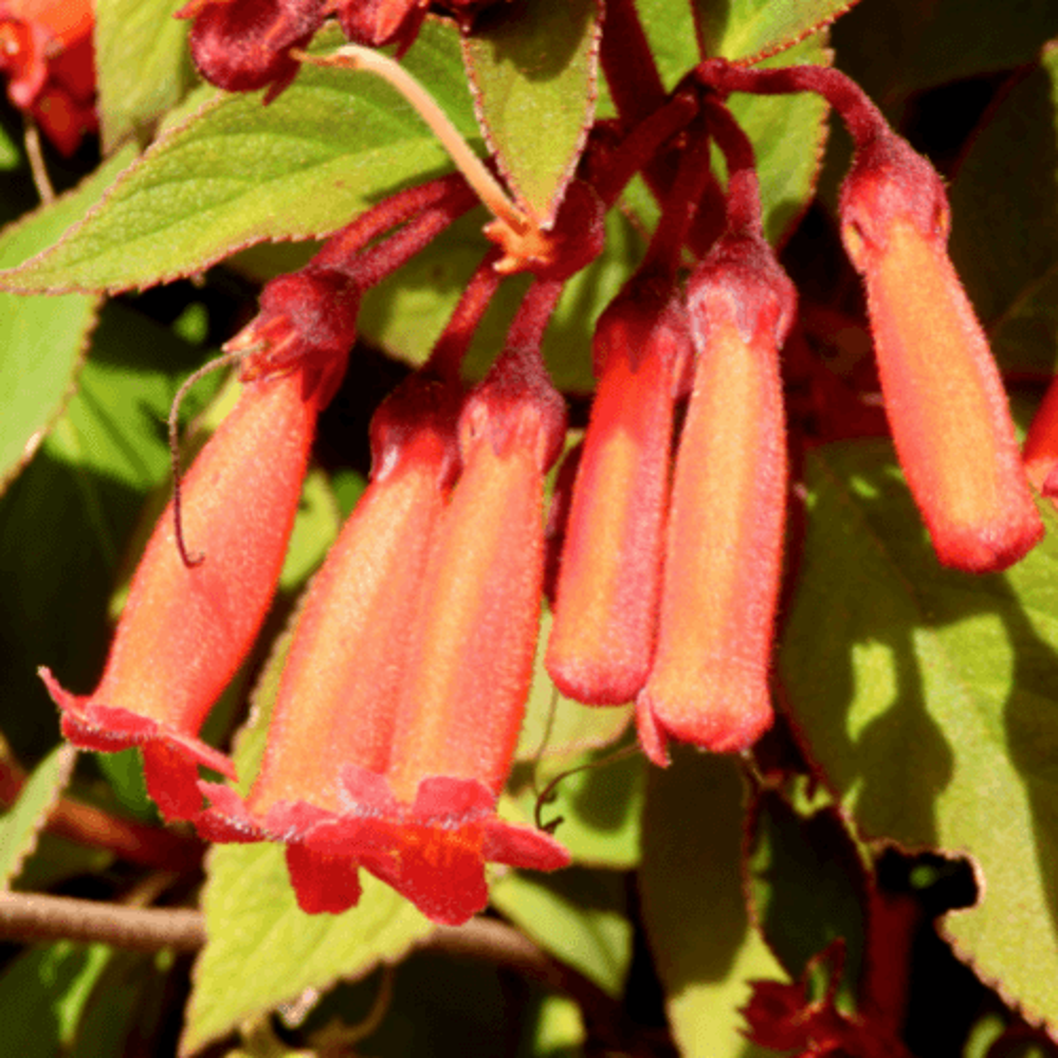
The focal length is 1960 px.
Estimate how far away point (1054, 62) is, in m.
0.14
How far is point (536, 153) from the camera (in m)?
0.10
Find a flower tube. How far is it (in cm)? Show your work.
Location: (464, 676)
Edge pixels: (417, 904), (523, 375)
Apparent size = √((523 - 417)² + (904 - 375)²) = 540 px
Real size ≈ 3.0 cm
Depth = focal length · real size / apparent size = 1960 · 3.0 / 540 = 10.9 cm
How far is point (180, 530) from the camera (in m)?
0.11
